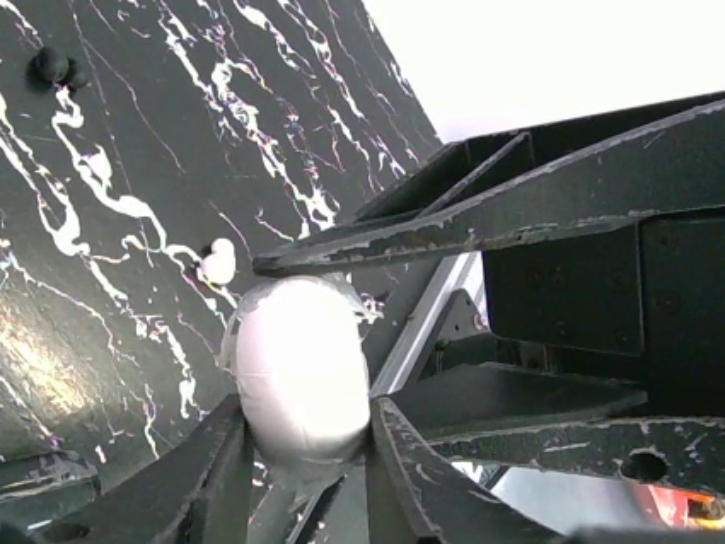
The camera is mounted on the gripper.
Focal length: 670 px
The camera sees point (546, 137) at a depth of 18.8 centimeters.
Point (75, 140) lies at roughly 34.6 centimeters from the camera.
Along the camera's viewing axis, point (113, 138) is 36.7 centimeters out.
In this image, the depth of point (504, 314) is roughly 19.6 centimeters.
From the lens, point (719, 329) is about 15.1 centimeters away.
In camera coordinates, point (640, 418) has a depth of 14.6 centimeters.
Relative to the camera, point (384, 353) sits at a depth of 51.1 centimeters.
